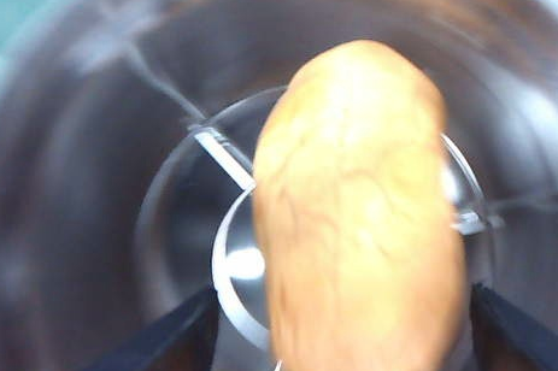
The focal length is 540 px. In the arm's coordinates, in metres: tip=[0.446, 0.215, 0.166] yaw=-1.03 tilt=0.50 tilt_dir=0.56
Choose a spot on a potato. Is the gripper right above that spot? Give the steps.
Potato: at (359, 242)
Going straight down, the gripper lands at: (348, 304)
Offset right in the picture: about 0.002 m
Offset up in the picture: about 0.014 m
Picture right, in the arm's axes = (cos(yaw), sin(yaw)) = (cos(-1.03), sin(-1.03)) = (0.515, -0.857)
Picture up, in the arm's axes = (-sin(yaw), cos(yaw)) = (0.857, 0.515)
Move = offset right * picture right + offset up * picture up = 0.002 * (0.515, -0.857) + 0.014 * (0.857, 0.515) = (0.013, 0.005) m
Target = tip + move = (0.446, 0.215) + (0.013, 0.005) = (0.459, 0.220) m
Distance to move = sqrt(0.013^2 + 0.005^2) = 0.014 m
Lined up (within 0.02 m)? 0.014 < 0.02, so yes
